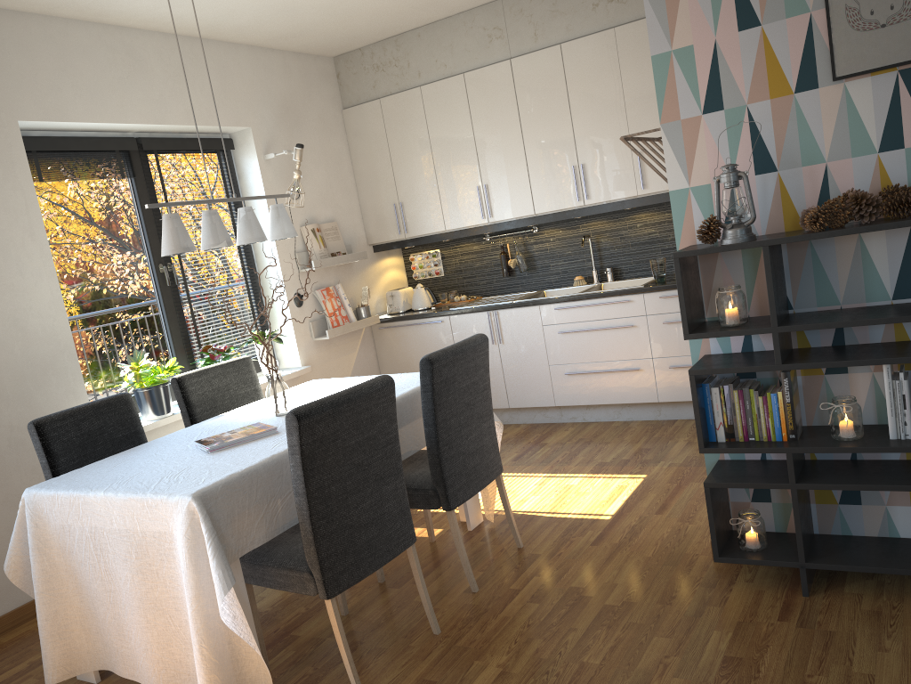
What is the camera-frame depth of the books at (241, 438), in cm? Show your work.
Opposite edges: (201, 447), (274, 425)
Actual size across the view ≈ 29.6 cm
Size in pixels = √((274 - 201)² + (447 - 425)²) = 76 px
Focal length ≈ 790 px
Distance from the camera = focal length · actual size / size in pixels = 790 · 29.6 / 76 = 307.7 cm
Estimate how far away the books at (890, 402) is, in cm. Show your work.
Opposite edges: (886, 364), (893, 439)
Actual size across the view ≈ 24.1 cm
Size in pixels = √((893 - 886)² + (439 - 364)²) = 75 px
Distance from the camera = focal length · actual size / size in pixels = 790 · 24.1 / 75 = 253.9 cm
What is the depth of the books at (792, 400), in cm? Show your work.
Opposite edges: (787, 371), (797, 438)
Actual size across the view ≈ 22.8 cm
Size in pixels = √((797 - 787)² + (438 - 371)²) = 68 px
Distance from the camera = focal length · actual size / size in pixels = 790 · 22.8 / 68 = 264.9 cm
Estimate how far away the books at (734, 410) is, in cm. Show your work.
Opposite edges: (734, 377), (735, 442)
Actual size across the view ≈ 22.6 cm
Size in pixels = √((735 - 734)² + (442 - 377)²) = 65 px
Distance from the camera = focal length · actual size / size in pixels = 790 · 22.6 / 65 = 274.7 cm
